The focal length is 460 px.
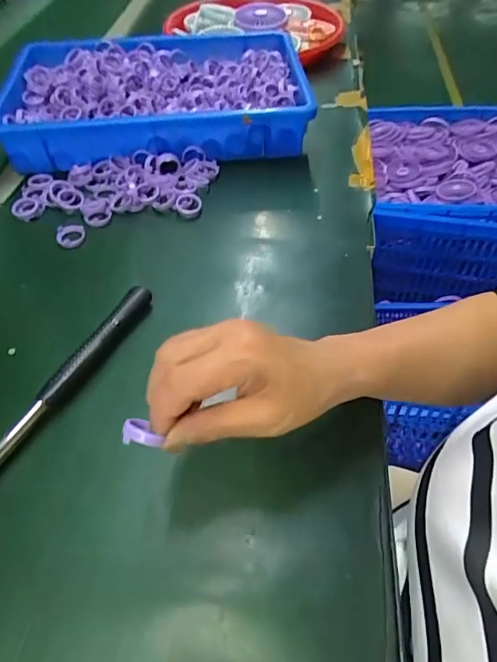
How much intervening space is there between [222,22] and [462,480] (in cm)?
79.0

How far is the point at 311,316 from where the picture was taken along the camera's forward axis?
16.41 inches

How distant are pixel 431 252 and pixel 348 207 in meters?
0.711

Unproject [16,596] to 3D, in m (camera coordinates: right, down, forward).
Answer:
(-0.141, 0.162, 0.268)

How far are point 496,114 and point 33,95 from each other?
1.284 meters

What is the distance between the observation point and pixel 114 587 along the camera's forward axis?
0.872 ft

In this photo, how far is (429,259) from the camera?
1.153 m

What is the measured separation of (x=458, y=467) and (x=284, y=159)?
1.413 ft

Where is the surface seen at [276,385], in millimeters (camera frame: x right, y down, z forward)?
(15, 31, 251)

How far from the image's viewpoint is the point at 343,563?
0.920 ft

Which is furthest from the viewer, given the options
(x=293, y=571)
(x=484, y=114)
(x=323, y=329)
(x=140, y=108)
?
(x=484, y=114)

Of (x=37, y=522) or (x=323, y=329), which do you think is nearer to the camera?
(x=37, y=522)

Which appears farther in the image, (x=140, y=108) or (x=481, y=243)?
(x=481, y=243)

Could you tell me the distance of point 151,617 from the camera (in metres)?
0.258

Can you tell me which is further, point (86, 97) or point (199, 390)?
point (86, 97)

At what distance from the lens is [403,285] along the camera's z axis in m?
1.198

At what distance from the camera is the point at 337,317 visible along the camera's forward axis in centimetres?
41.7

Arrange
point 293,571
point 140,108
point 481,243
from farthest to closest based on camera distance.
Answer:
point 481,243
point 140,108
point 293,571

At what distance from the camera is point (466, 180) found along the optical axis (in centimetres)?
119.4

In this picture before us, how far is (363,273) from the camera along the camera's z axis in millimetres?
440

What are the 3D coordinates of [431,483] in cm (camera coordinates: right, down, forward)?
(10.1, 8.5, 25.1)

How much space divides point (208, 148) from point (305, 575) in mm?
451

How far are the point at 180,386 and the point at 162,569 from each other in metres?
0.123
